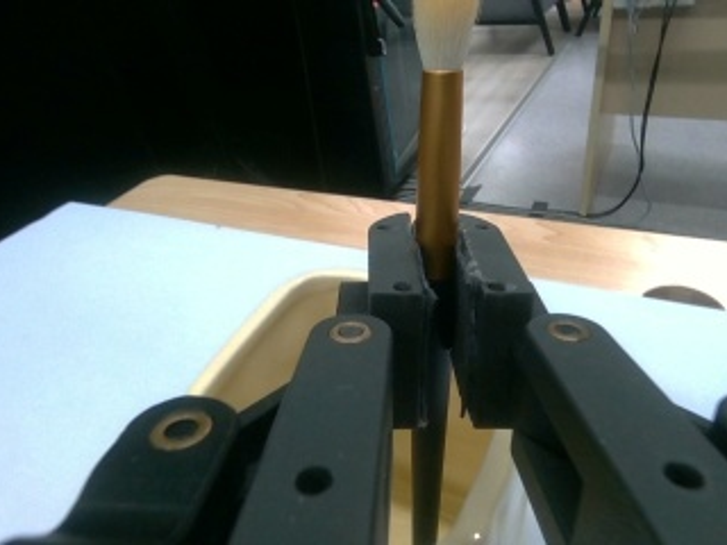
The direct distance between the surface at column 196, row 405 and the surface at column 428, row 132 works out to 6.4 cm.
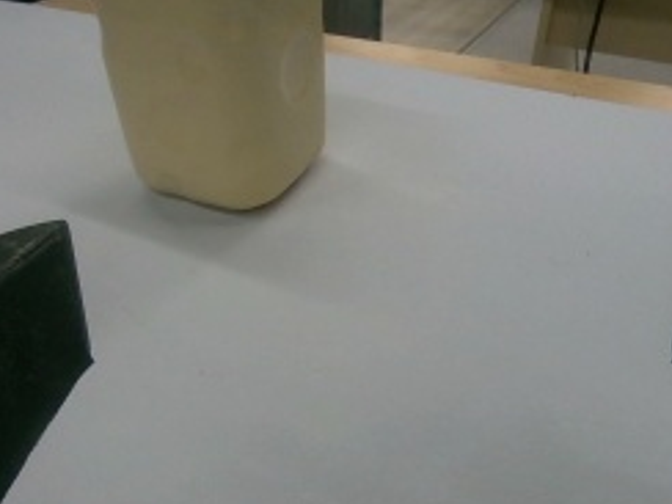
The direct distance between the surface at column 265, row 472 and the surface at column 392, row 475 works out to 3.9 cm.
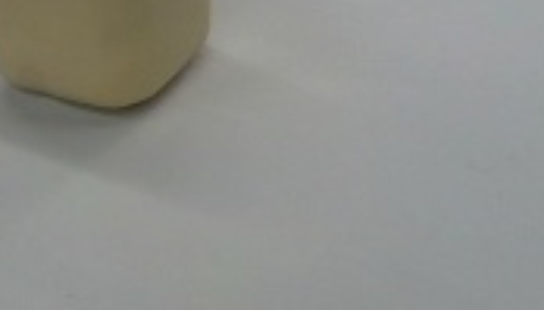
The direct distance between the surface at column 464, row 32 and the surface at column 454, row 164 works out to 11.3 cm.
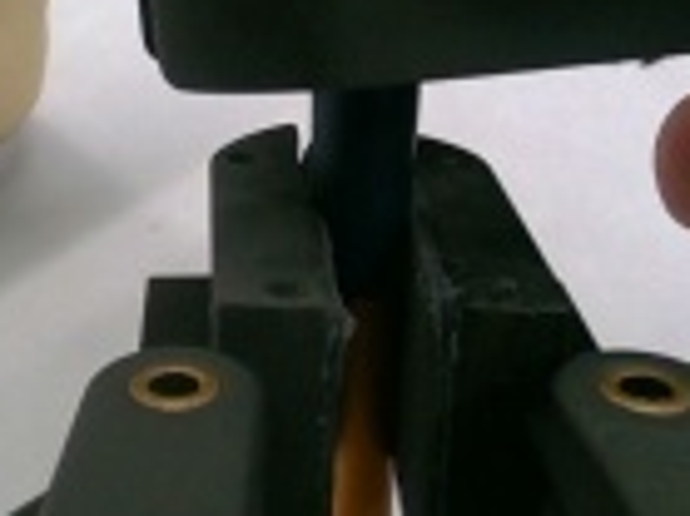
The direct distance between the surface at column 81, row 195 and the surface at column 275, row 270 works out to 16.8 cm.
